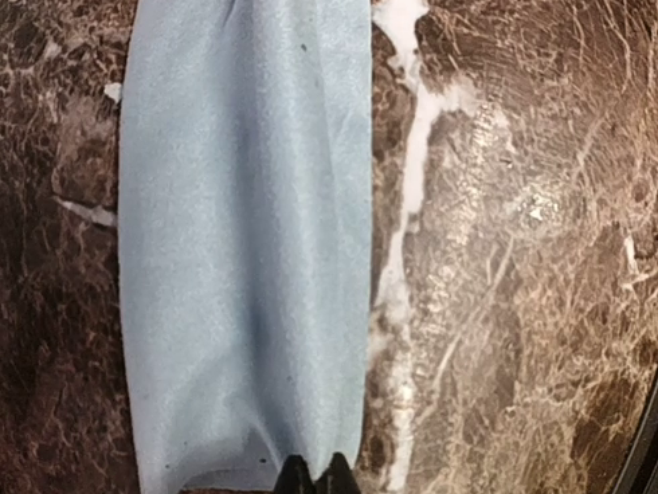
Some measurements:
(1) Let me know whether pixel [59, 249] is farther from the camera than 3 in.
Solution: yes
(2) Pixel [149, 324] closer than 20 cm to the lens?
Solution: yes
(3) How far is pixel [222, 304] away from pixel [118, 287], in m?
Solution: approx. 0.027 m
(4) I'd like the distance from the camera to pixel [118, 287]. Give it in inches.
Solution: approx. 4.1 in
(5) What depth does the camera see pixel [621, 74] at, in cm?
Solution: approx. 11.6 cm
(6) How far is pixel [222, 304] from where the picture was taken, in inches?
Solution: approx. 4.0 in
